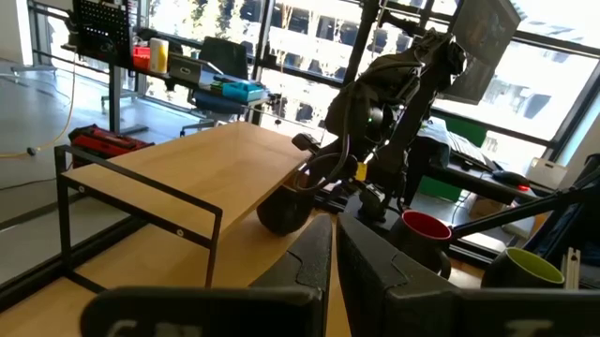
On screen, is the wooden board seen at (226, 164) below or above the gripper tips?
Above.

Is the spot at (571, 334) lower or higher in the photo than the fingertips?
Lower.

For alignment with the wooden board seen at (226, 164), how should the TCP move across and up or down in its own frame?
12.7 centimetres to the left, 9.2 centimetres down.

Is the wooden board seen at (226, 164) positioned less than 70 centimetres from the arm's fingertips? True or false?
True.

